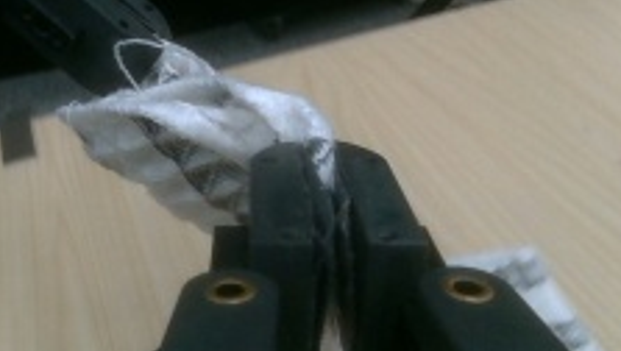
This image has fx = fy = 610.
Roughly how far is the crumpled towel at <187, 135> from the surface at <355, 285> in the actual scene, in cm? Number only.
3.9
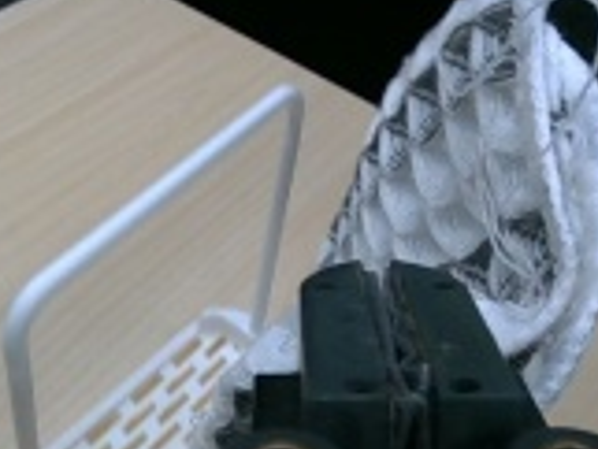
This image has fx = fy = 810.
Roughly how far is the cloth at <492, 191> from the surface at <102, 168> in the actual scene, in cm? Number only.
43.7
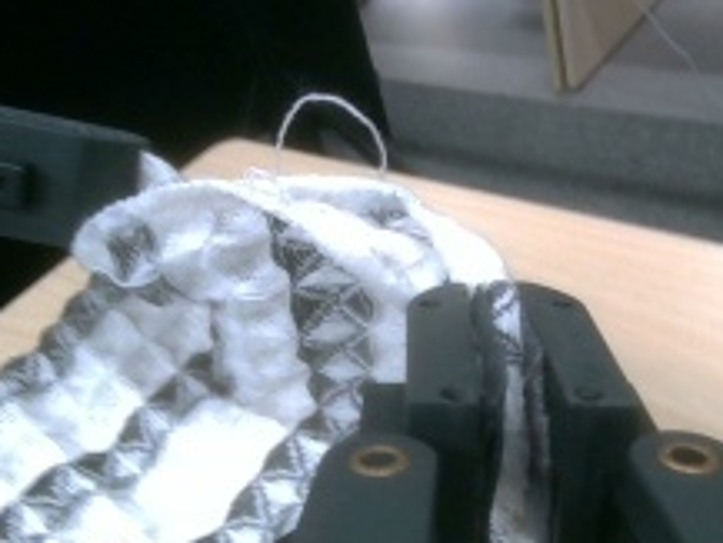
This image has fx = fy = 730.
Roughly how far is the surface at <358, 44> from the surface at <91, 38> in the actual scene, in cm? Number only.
47.8
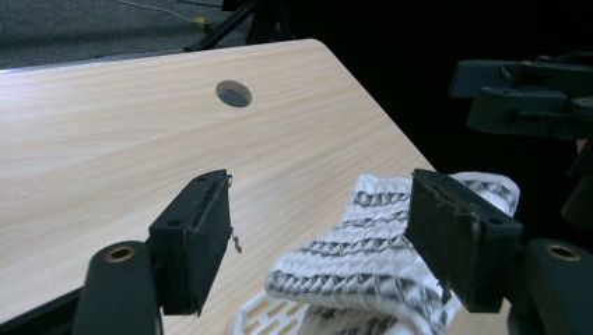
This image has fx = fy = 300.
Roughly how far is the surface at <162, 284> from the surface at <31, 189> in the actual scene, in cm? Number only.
26.4
